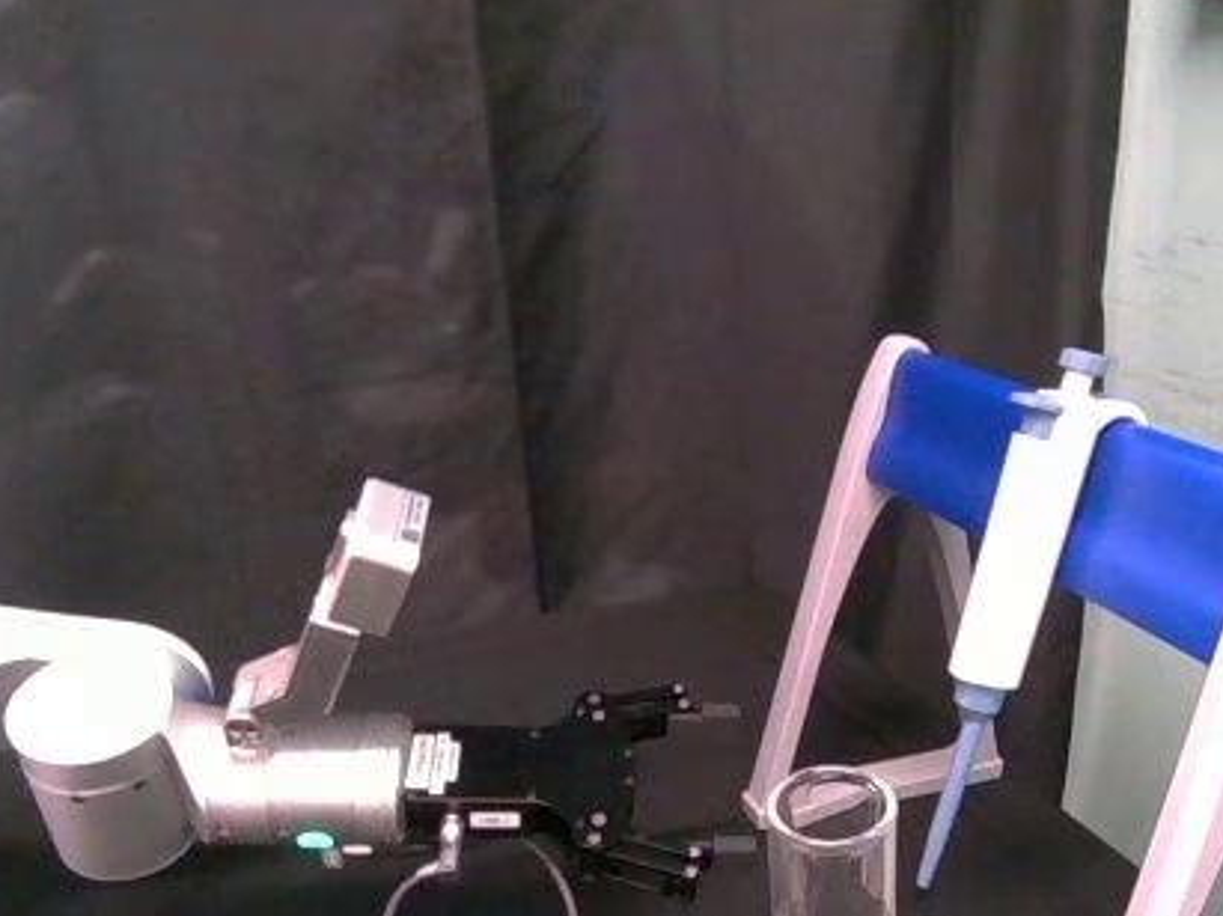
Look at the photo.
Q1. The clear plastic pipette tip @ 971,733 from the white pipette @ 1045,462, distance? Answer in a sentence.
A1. The direct distance between the clear plastic pipette tip @ 971,733 and the white pipette @ 1045,462 works out to 11.9 cm.

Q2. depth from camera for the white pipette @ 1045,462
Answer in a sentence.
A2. The distance from the camera to the white pipette @ 1045,462 is 45.1 cm.

